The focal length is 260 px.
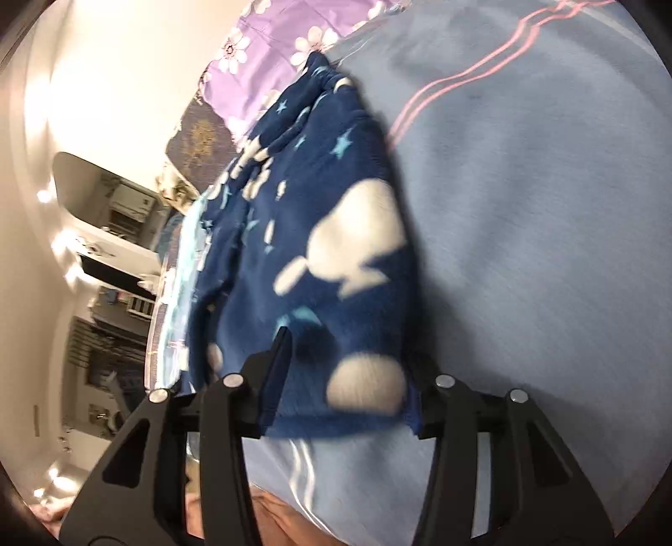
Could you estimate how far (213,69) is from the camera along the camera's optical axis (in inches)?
35.03

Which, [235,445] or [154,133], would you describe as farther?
[154,133]

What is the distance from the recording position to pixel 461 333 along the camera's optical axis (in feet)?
0.291

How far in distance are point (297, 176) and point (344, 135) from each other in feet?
0.210

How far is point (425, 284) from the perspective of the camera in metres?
0.109

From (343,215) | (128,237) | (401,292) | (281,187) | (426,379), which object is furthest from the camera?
(128,237)

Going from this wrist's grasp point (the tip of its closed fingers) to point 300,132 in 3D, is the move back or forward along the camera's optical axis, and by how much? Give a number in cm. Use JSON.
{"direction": "forward", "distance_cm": 15.1}

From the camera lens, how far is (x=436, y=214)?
0.111 meters

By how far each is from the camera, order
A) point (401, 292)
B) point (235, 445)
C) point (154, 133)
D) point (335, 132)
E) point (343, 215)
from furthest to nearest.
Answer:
point (154, 133)
point (335, 132)
point (343, 215)
point (401, 292)
point (235, 445)

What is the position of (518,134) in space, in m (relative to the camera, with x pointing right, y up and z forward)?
(0.081, 0.059, 0.083)

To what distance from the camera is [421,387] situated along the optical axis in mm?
75

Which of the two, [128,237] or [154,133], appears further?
[128,237]

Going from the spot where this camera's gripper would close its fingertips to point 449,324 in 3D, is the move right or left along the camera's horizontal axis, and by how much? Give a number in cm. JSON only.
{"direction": "right", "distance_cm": 4.3}

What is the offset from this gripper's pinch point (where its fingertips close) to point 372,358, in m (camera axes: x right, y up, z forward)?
(0.012, 0.003, -0.038)

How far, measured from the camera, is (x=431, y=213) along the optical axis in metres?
0.114

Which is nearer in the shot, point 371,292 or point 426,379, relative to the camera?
point 426,379

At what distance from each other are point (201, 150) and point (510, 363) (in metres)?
1.531

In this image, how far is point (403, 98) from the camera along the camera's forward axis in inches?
6.00

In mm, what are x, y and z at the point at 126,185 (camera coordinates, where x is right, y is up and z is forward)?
(-3112, 1217, 2756)

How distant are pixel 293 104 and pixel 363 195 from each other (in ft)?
0.856

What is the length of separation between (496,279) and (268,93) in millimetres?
1160

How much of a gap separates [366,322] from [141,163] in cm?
205.4

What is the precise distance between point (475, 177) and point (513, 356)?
75mm

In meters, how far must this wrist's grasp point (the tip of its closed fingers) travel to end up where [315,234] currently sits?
0.062

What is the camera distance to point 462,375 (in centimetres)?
8.3

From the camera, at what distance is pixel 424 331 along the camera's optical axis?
4.01 inches

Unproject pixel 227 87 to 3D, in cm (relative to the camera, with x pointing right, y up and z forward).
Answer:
(-51.9, 85.7, 93.3)
